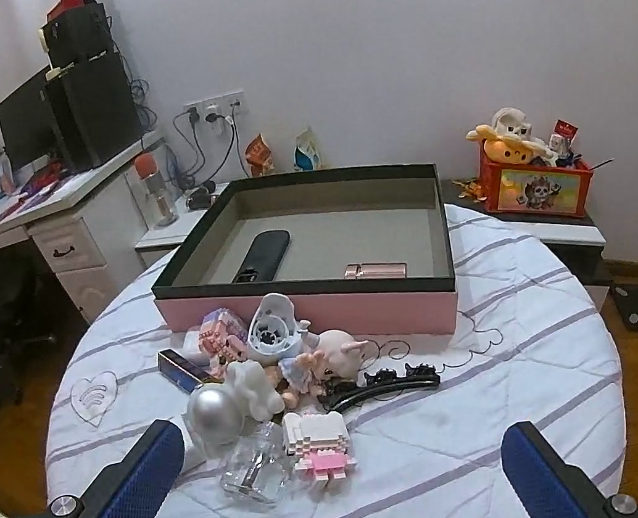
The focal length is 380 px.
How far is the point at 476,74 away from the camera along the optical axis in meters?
1.027

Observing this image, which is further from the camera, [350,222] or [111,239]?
[111,239]

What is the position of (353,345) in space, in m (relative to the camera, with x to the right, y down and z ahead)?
(0.025, 0.063, 0.272)

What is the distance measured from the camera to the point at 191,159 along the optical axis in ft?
4.593

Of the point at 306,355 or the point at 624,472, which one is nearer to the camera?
the point at 306,355

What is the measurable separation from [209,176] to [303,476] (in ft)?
4.507

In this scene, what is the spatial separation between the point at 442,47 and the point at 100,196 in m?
1.139

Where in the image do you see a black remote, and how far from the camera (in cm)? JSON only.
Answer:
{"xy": [263, 253], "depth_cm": 43.3}

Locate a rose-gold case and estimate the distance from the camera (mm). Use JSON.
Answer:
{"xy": [375, 271], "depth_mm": 319}

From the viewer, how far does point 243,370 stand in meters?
0.259

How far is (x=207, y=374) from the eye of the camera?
0.302m

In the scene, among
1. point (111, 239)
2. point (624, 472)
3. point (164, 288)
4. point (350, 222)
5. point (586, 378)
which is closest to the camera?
point (586, 378)

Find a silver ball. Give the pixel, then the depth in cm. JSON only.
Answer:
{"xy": [215, 414], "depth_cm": 24.8}

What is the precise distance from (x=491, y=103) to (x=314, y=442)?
1.186 meters

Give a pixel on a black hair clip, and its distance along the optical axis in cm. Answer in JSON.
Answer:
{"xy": [381, 383], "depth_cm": 27.2}

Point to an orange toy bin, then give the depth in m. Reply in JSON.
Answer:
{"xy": [532, 180], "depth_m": 0.950}

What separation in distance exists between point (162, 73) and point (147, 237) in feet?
2.037

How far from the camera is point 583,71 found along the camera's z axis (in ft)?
2.948

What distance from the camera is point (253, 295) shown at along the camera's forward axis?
325 millimetres

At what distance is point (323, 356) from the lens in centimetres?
27.3

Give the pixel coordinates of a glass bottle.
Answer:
[254,467]

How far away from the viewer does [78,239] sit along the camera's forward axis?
101.4 cm

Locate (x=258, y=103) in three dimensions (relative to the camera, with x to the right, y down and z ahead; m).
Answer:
(-0.211, -0.545, 1.241)
